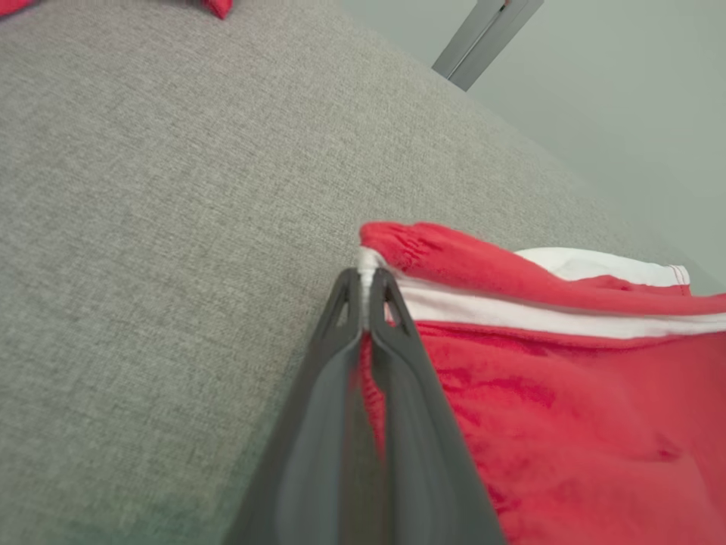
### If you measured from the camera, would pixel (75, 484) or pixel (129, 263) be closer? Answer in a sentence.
I'd say pixel (75, 484).

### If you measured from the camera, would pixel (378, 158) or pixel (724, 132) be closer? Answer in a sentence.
I'd say pixel (378, 158).

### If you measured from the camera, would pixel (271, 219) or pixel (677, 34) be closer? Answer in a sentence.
I'd say pixel (271, 219).

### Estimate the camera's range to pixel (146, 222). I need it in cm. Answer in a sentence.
It's 11.8 cm away.

